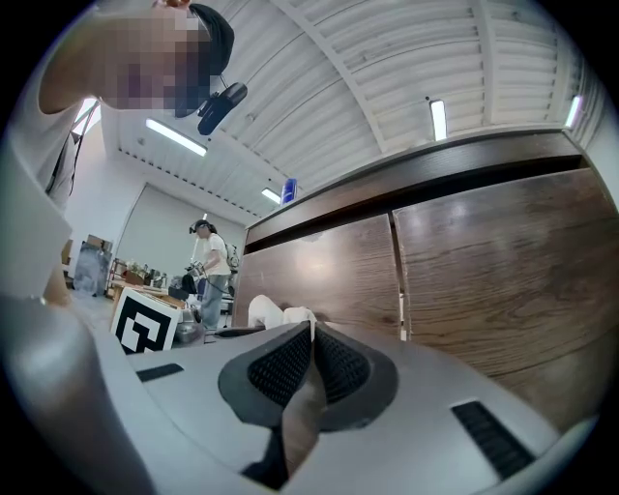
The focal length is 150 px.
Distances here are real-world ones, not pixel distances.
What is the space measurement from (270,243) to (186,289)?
3.787 metres

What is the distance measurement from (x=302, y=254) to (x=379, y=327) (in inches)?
6.56

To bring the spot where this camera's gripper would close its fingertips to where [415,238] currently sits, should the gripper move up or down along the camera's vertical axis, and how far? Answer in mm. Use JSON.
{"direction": "up", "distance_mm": 64}

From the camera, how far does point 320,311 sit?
8.12 inches

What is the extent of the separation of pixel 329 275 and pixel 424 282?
0.414 ft

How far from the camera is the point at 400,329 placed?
0.137 m

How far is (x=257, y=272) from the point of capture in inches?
12.94

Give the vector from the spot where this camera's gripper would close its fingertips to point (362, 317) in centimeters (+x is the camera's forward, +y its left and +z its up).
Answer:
(6.1, -6.9, -3.6)

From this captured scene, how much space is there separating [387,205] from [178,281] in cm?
418.2

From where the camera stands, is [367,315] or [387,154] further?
[387,154]

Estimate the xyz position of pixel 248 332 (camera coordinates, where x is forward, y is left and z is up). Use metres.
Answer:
(0.182, 0.093, -0.122)

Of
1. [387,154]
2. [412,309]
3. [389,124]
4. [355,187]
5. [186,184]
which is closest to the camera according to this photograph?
[412,309]

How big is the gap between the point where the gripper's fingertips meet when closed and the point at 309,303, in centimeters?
12.2

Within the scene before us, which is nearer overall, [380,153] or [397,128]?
[397,128]

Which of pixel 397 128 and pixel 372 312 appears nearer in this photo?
pixel 372 312

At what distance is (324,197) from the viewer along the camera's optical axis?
0.264 m

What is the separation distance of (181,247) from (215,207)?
1407 mm

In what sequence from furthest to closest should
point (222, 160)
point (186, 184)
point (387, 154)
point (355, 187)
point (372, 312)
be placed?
1. point (186, 184)
2. point (222, 160)
3. point (387, 154)
4. point (355, 187)
5. point (372, 312)

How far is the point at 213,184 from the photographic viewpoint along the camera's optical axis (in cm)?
306.1

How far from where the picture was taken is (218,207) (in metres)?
3.576

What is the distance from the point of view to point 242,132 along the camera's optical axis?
1925 millimetres

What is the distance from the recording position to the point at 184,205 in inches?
121.12

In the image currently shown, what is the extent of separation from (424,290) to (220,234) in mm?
4620

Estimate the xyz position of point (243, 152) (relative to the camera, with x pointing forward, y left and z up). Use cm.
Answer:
(218.7, 123.8, 170.0)

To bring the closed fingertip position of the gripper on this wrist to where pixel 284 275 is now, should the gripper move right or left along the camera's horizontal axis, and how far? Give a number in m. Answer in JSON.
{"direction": "left", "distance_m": 0.046}

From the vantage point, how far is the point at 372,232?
7.51 inches

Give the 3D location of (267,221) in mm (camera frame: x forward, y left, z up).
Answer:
(369, 118, 67)
